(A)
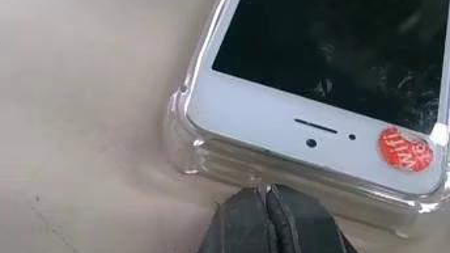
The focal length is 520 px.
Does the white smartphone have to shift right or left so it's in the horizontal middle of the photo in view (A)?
left

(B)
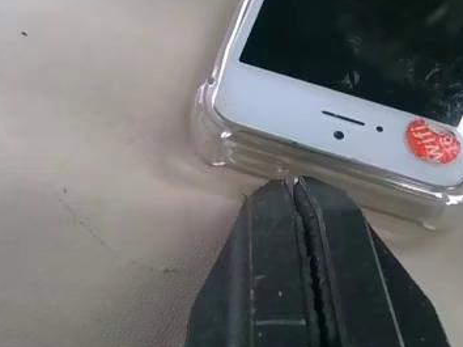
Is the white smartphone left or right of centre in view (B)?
right

